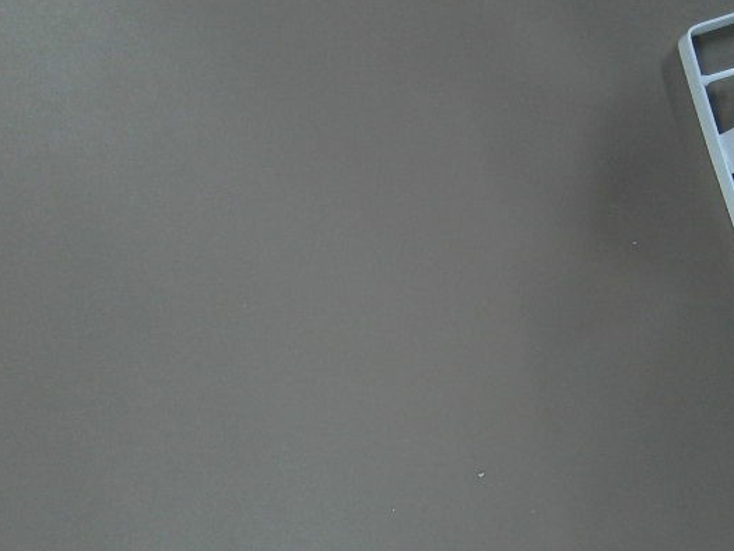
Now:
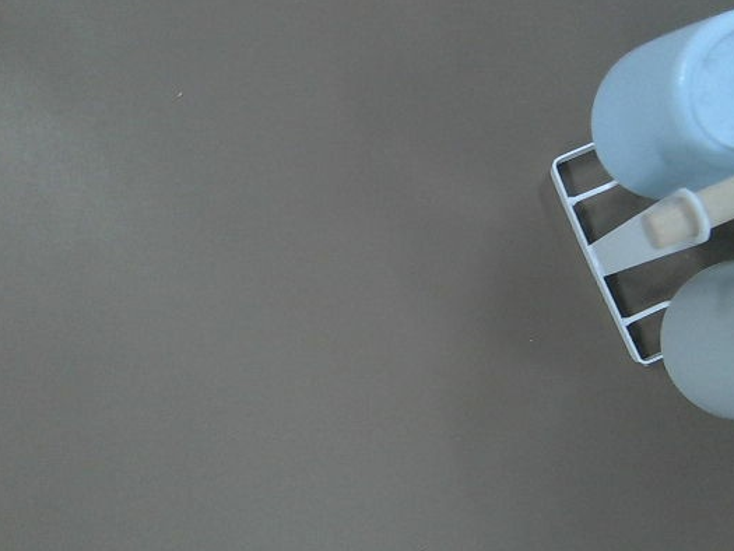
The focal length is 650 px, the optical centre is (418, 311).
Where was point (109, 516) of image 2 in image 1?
[126, 404]
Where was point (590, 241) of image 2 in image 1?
[720, 130]
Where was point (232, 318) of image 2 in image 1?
[286, 186]
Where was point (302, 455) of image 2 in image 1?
[356, 352]
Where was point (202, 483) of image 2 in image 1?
[236, 374]
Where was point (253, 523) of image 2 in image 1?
[293, 425]
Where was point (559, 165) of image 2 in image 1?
[694, 37]
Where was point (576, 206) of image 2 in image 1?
[708, 87]
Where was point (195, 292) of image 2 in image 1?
[243, 152]
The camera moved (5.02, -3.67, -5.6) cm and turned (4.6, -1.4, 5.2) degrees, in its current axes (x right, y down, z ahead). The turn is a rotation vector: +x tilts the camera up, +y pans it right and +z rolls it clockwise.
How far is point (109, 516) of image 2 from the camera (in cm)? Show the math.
In image 1: (126, 404)
Lens distortion: small
Without the rotation = (126, 404) rotated by (-4.6, 1.4, -5.2) degrees = (152, 482)
Disparity in x = 152 - 109 = 43 px
Pixels from centre = 152 - 418 = -266 px
Depth = (focal length * move right - pixels from centre * move ahead) / disparity = (650 * 5.02 - (-266) * (-5.6)) / 43 = (3263 - 1489.6) / 43 = 1773.4 / 43 = 41.2 cm
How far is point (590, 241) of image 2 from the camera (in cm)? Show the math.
In image 1: (720, 130)
Lens distortion: small
Without the rotation = (720, 130) rotated by (-4.6, 1.4, -5.2) degrees = (718, 156)
Disparity in x = 718 - 590 = 128 px
Pixels from centre = 718 - 418 = 300 px
Depth = (focal length * move right - pixels from centre * move ahead) / disparity = (650 * 5.02 - 300 * (-5.6)) / 128 = (3263 - (-1680)) / 128 = 4943 / 128 = 38.6 cm
